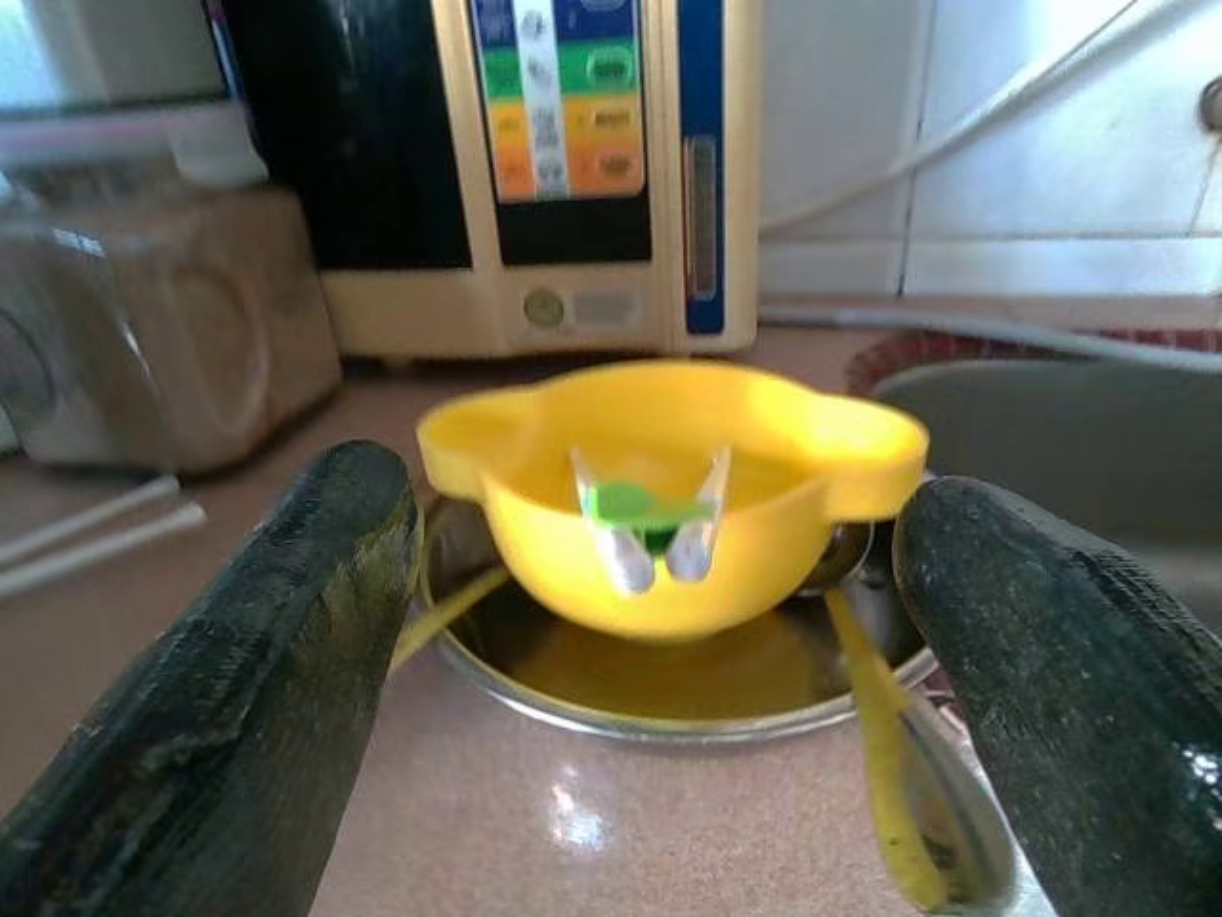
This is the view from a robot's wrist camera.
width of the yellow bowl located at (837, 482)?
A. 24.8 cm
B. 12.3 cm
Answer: B. 12.3 cm
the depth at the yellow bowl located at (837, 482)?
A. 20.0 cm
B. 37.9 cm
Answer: A. 20.0 cm
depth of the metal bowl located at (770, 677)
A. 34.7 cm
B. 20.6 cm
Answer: B. 20.6 cm
